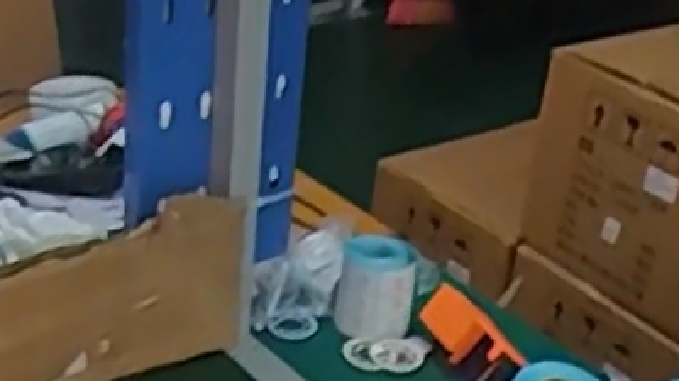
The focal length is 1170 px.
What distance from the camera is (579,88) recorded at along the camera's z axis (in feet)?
6.173

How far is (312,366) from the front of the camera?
51.35 inches

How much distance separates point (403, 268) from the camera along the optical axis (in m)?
1.310

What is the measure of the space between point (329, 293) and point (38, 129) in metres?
0.498

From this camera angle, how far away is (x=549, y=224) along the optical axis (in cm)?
200.2

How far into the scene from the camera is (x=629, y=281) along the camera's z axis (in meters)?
1.867

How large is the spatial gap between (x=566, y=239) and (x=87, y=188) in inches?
34.87

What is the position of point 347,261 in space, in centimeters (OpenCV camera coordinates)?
(0.9, 8.1, 133.7)

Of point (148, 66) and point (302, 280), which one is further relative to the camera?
point (302, 280)

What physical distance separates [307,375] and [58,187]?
38.3 cm

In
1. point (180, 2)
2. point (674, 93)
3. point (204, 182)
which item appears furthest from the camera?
point (674, 93)

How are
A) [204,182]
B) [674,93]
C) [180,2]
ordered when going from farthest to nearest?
[674,93] → [204,182] → [180,2]

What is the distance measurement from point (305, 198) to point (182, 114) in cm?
26.1

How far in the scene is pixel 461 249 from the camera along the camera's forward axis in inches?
87.37

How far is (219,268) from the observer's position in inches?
46.67

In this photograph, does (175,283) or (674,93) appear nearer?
(175,283)

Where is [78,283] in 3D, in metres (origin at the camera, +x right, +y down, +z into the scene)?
(-0.252, 0.090, 1.111)

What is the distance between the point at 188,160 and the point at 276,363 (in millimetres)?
251

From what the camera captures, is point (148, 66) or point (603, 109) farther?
point (603, 109)

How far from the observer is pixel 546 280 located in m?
1.998

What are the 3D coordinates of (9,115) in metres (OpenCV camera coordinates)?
(-0.482, -0.109, 1.671)

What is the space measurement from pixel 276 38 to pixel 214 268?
0.242 m

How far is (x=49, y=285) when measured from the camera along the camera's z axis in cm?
109.3
